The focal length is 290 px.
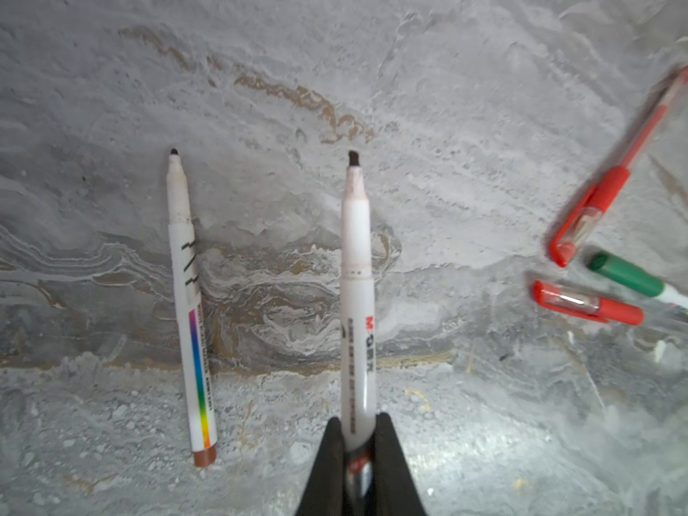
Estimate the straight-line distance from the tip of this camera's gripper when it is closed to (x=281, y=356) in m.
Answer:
0.060

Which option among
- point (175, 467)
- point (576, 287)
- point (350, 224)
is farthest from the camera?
point (576, 287)

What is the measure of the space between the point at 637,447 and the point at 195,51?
31.5cm

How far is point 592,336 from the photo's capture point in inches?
6.29

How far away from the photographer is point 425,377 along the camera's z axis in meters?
0.148

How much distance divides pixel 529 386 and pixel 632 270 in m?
0.085

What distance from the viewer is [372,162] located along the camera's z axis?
0.497 ft

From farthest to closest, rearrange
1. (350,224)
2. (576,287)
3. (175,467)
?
1. (576,287)
2. (175,467)
3. (350,224)

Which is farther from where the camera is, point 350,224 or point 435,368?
point 435,368

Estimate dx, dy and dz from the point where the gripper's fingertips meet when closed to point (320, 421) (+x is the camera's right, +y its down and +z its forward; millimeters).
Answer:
(-15, 22, 48)

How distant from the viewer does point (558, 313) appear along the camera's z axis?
0.520ft

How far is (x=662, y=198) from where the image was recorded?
6.71 inches

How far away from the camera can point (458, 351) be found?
0.151 m

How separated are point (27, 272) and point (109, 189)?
0.154ft

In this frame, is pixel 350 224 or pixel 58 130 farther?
pixel 58 130

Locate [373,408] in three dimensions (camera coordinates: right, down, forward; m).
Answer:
(0.009, 0.043, 0.086)

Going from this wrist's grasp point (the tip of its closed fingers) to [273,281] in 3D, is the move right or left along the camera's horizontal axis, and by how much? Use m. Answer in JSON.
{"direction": "left", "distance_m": 0.038}

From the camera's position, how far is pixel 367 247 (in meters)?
0.084

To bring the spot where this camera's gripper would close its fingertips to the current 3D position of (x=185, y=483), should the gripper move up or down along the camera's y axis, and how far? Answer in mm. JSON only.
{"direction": "down", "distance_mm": 43}

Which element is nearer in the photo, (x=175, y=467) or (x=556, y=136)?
(x=175, y=467)

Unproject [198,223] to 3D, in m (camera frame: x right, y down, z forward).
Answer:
(-0.068, -0.015, 0.141)

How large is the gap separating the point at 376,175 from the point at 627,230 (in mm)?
156

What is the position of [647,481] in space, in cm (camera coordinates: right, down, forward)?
(18.0, 12.3, 15.9)

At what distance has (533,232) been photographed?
159mm

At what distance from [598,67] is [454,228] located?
13.3 cm

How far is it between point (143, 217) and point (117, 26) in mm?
85

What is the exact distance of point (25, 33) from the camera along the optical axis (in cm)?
13.9
